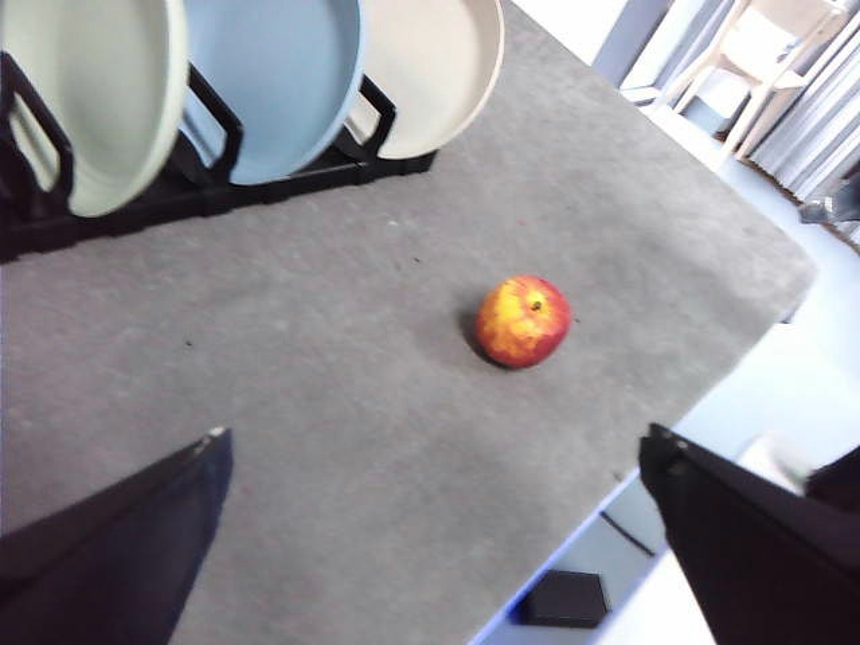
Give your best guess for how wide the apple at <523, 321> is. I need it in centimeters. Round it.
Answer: 8cm.
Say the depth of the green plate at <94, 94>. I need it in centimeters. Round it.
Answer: 42cm.
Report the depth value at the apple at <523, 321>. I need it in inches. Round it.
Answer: 18in.
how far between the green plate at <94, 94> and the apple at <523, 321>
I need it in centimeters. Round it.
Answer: 34cm.
